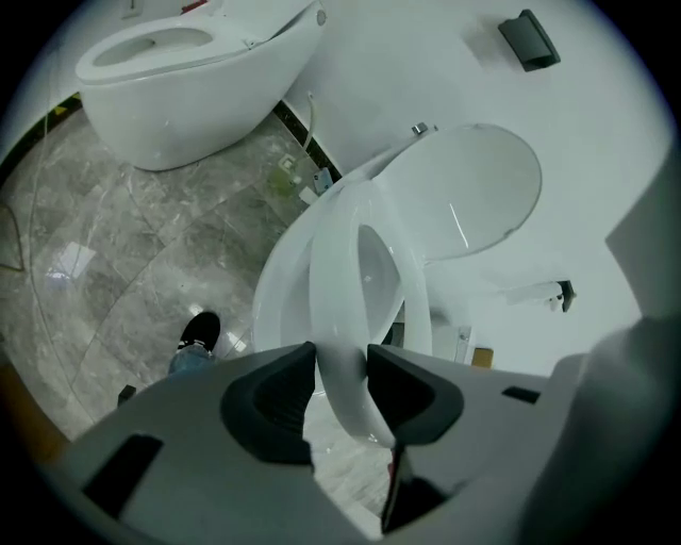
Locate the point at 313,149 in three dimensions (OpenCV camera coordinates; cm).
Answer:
(-14.1, -66.7, 75.6)

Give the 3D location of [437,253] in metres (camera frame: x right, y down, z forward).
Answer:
(0.314, -0.051, 0.459)

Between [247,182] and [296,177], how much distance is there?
21.5cm

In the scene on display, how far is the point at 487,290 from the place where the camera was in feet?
2.528

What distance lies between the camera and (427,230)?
0.431m

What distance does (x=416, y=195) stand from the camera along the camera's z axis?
14.97 inches

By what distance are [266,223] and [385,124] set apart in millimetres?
646

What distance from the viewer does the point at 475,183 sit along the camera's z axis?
298mm

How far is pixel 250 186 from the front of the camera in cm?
56.8

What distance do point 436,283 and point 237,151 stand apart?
134.7cm

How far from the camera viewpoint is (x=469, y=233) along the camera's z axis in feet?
1.241

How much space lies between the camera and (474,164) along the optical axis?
0.271 meters

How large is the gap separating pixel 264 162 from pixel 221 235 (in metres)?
0.393

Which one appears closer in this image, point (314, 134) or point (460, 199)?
point (460, 199)

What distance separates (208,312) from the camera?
444 millimetres

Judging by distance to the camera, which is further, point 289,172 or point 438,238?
point 289,172

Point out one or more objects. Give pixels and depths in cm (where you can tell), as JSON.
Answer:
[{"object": "bowl", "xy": [279, 290]}, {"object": "toilet seat", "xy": [338, 293]}, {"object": "lid", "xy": [478, 191], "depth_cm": 30.5}]

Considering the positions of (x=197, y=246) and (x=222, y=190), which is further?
(x=222, y=190)
